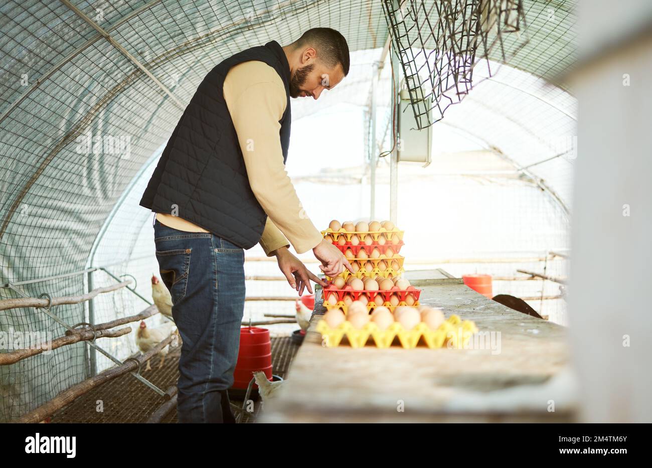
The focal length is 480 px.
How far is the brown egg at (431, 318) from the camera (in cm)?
161.8
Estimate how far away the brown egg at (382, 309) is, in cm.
171.9
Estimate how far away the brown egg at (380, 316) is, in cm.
161.2
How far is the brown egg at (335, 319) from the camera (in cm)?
164.8
